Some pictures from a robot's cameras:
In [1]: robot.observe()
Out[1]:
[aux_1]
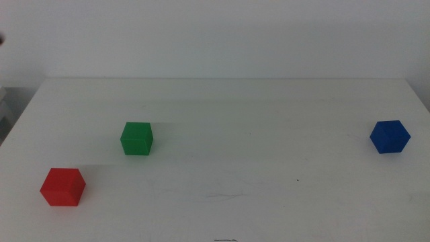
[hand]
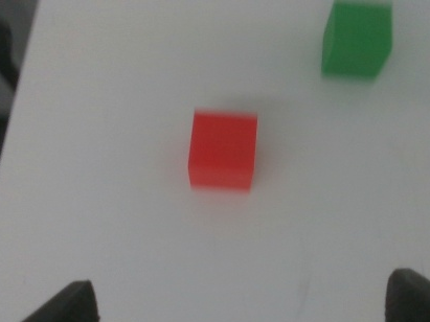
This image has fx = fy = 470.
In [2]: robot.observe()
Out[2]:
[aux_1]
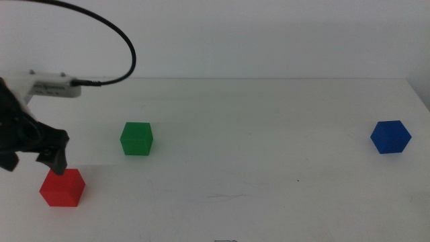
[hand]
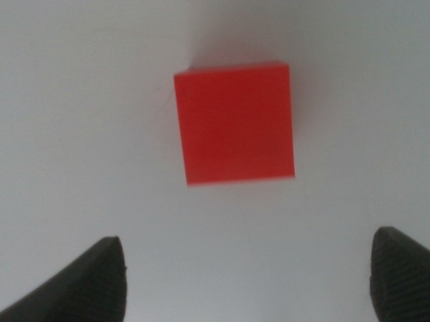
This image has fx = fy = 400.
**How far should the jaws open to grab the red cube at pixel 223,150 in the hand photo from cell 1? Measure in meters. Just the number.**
0.049

